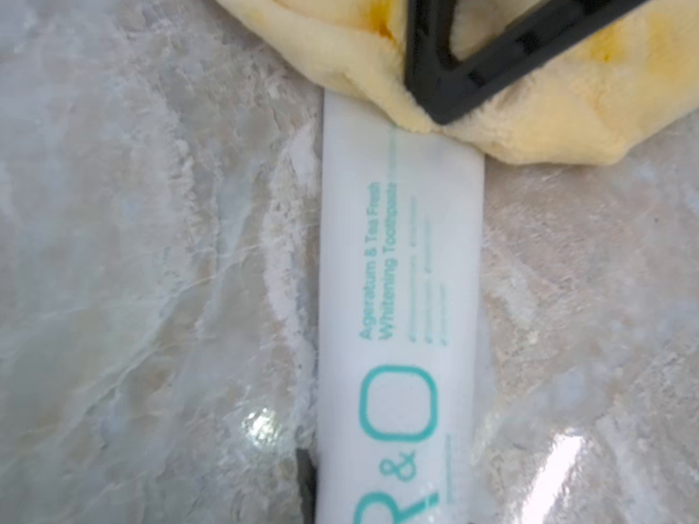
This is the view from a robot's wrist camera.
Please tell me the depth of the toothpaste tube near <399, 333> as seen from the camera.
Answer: ~9.3 centimetres.
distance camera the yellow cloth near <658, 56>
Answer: ~12.0 centimetres.
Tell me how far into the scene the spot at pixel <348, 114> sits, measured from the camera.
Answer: ~12.1 centimetres.
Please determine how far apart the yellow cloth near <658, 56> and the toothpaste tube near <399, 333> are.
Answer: ~10.5 centimetres.
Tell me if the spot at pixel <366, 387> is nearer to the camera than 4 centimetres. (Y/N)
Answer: N.
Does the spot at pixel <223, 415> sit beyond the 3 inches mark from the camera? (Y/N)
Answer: Y.
